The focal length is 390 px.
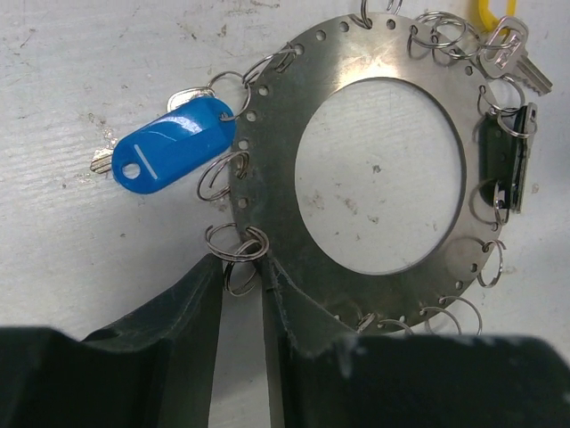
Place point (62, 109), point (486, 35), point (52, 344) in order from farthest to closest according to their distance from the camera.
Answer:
point (486, 35) → point (62, 109) → point (52, 344)

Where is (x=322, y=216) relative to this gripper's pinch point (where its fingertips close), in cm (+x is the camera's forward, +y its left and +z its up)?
(1.8, -3.3, 1.8)

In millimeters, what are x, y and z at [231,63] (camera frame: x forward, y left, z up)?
(150, 21, 59)

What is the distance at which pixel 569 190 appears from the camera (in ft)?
0.71

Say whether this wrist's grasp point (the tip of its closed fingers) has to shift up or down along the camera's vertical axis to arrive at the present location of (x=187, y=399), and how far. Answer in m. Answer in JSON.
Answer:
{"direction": "down", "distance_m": 0.017}

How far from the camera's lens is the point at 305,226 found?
162 mm

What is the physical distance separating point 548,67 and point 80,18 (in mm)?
221

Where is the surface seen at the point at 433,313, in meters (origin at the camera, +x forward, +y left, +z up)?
(0.186, -0.069, -0.047)

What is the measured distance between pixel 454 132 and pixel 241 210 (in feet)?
0.36

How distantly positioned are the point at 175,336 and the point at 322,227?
10.4 cm

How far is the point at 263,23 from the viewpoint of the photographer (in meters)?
0.15

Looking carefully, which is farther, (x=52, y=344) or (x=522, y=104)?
(x=522, y=104)

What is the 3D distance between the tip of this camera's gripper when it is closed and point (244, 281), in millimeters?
11

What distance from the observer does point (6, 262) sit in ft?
0.41

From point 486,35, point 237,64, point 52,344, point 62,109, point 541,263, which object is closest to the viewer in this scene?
point 52,344

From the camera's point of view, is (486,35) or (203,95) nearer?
(203,95)

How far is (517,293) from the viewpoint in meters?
0.21

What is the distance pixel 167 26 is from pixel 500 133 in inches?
6.27

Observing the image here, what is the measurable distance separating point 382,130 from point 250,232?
0.07 metres

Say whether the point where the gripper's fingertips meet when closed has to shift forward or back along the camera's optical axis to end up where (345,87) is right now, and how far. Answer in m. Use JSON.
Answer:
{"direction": "forward", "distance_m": 0.020}

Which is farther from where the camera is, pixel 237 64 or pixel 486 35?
pixel 486 35

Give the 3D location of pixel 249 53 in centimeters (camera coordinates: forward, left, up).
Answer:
(15.2, 1.4, 6.4)

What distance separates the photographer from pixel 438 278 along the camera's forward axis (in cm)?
18.7

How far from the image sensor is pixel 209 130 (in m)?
0.14

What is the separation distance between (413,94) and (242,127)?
8.3 cm

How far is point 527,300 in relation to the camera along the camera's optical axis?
0.21 metres

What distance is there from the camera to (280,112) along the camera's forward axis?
0.16 metres
